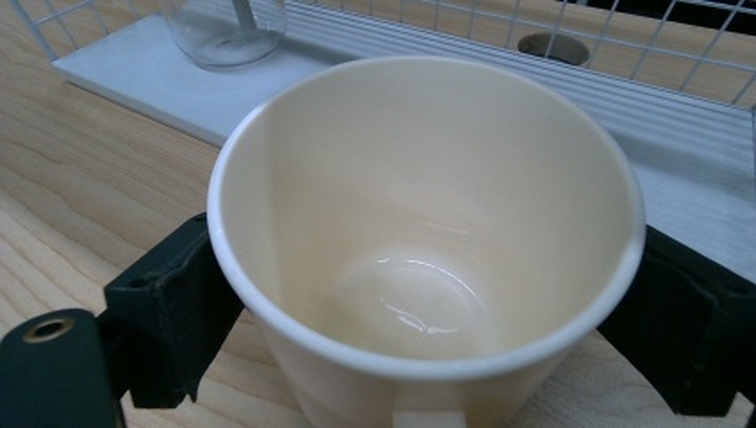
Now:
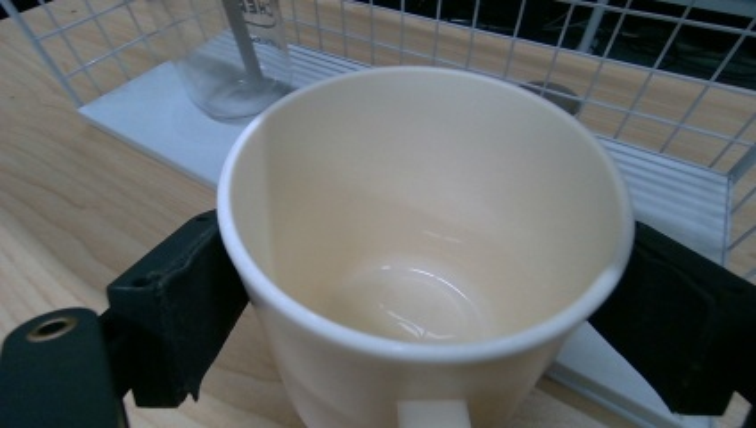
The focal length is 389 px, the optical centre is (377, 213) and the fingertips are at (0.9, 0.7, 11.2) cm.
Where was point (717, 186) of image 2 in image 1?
[742, 121]
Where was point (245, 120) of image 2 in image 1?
[237, 70]
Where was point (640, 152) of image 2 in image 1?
[659, 91]
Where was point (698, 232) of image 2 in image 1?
[727, 164]
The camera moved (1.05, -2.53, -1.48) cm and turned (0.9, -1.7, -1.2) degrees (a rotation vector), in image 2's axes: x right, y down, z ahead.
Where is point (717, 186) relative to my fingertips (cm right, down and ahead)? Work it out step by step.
Same point in image 1: (742, 121)
Lens distortion: small
Corrected for the turn = (742, 121) rotated by (-0.9, 1.7, 1.2) degrees = (765, 133)
Shift in y = 133 - 186 = -53 px
Pixels from centre = 133 - 213 = -80 px
Depth = (focal length × move down - pixels from centre × move ahead) / shift = (389 × (-2.53) - (-80) × (-1.48)) / (-53) = (-984.17 - 118.4) / (-53) = -1102.57 / (-53) = 20.8 cm
Right of the camera ≈ 18.4 cm
Down from the camera ≈ -1.5 cm
From the fingertips = (right, down, depth) - fingertips = (18.4, -1.5, 20.8) - (0.9, 0.7, 11.2) = (17.5, -2.2, 9.6) cm
If I closed now, would that point be between the fingertips? no
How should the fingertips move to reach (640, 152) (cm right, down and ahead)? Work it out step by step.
Same point in image 1: (659, 91)
Lens distortion: small
Corrected for the turn = (659, 91) rotated by (-0.9, 1.7, 1.2) degrees = (678, 101)
Shift in y = 101 - 152 = -51 px
Pixels from centre = 101 - 213 = -112 px
Depth = (focal length × move down - pixels from centre × move ahead) / shift = (389 × (-2.53) - (-112) × (-1.48)) / (-51) = (-984.17 - 165.76) / (-51) = -1149.93 / (-51) = 22.5 cm
Right of the camera ≈ 15.4 cm
Down from the camera ≈ -3.6 cm
From the fingertips = (right, down, depth) - fingertips = (15.4, -3.6, 22.5) - (0.9, 0.7, 11.2) = (14.5, -4.3, 11.3) cm
If I closed now, would that point be between the fingertips? no
